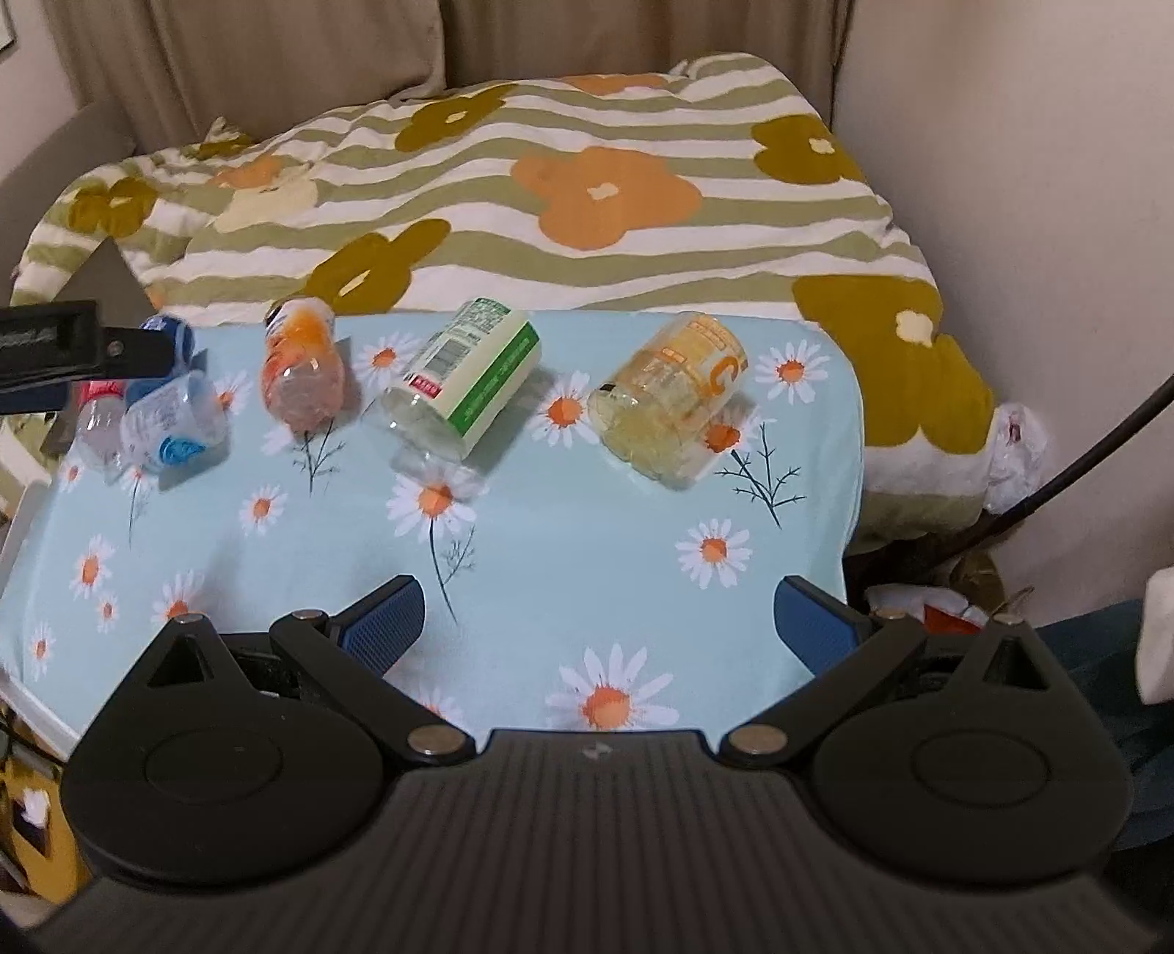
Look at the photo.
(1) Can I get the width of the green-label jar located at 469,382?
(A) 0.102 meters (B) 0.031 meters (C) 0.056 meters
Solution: (C) 0.056 meters
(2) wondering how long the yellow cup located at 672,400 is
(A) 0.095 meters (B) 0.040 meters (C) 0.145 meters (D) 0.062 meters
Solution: (A) 0.095 meters
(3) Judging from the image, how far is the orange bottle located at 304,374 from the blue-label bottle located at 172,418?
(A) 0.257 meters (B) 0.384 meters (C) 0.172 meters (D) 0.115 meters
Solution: (D) 0.115 meters
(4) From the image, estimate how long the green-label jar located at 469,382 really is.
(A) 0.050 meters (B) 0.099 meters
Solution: (B) 0.099 meters
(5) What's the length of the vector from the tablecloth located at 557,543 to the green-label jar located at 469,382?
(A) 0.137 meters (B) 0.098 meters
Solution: (B) 0.098 meters
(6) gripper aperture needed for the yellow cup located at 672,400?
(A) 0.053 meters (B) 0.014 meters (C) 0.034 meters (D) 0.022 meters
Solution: (A) 0.053 meters
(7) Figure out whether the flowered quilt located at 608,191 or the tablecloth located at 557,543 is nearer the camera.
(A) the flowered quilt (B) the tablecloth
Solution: (B) the tablecloth
